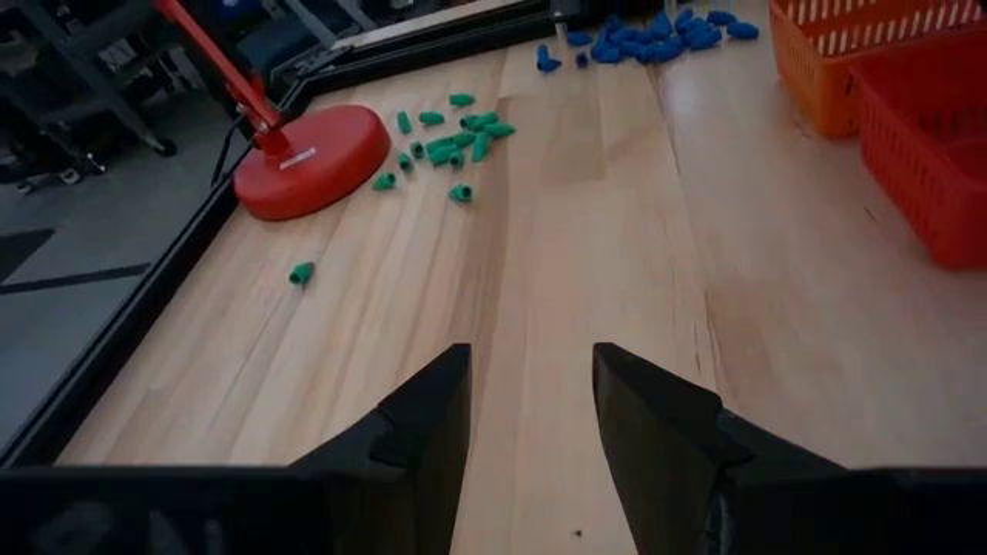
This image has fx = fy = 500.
How far ahead of your fingertips is the red basket located at (922,82), counting only the way the gripper faces, in cm? Tell me briefly.

That'd be 18.1 centimeters.

Identify whether the red basket located at (922,82) is left or right of the gripper in the image. Tell me briefly.

That's right.

